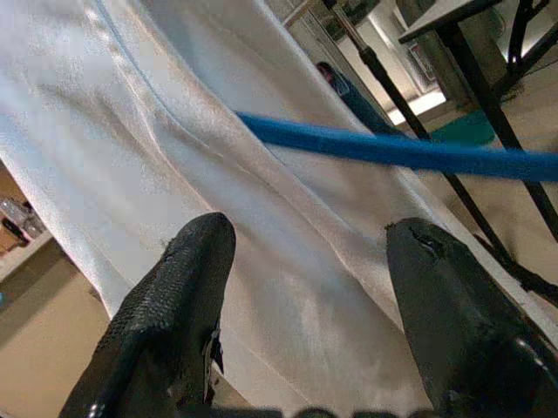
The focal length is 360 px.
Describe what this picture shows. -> Two black gripper fingers point toward a large piece of white fabric with a blue bar across it, with dark metal frames in the background.
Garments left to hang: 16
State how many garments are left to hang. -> 16 garments
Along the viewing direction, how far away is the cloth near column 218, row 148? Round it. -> 11cm
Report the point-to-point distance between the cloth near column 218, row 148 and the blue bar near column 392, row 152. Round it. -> 5cm
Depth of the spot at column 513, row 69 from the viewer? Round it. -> 75cm
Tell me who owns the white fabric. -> Can't tell from the photo.
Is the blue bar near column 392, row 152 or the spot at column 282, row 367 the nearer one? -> The blue bar near column 392, row 152
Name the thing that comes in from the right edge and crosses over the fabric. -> It is a long, thin blue bar.
